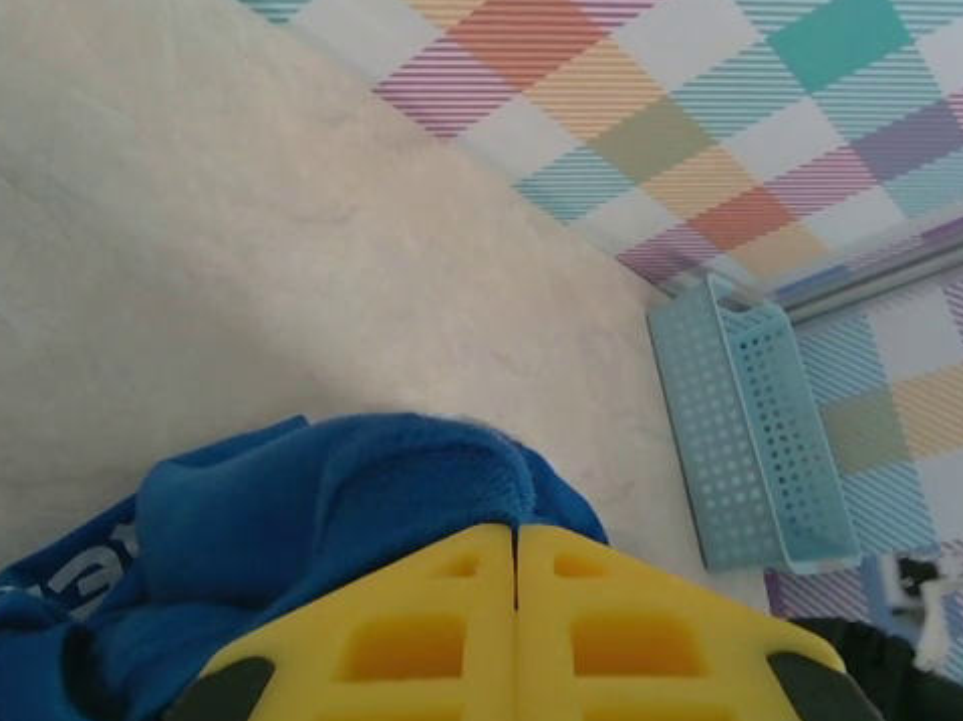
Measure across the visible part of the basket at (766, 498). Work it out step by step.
Real span: about 28.5 cm
Edges: (711, 276), (784, 569)
Span in the image = sqrt((784 - 711)^2 + (569 - 276)^2) = 302 px
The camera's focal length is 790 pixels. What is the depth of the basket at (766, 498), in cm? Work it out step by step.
Distance from the camera = focal length * real span / span in the image = 790 * 28.5 / 302 = 74.6 cm
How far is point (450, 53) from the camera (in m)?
0.606
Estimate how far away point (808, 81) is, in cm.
65.6
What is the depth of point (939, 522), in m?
0.809
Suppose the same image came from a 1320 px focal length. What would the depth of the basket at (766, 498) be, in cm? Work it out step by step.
Distance from the camera = focal length * real span / span in the image = 1320 * 28.5 / 302 = 124.6 cm
